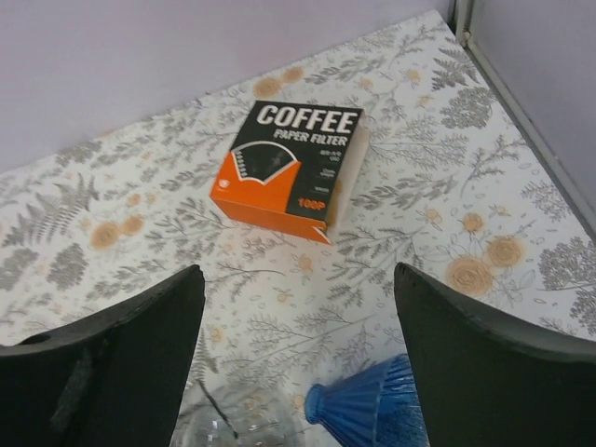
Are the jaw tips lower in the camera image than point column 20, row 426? no
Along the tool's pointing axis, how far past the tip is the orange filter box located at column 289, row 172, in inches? 7.5 in
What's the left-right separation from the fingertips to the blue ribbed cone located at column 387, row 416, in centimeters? 7.4 cm to the right
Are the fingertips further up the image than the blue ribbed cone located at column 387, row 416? yes
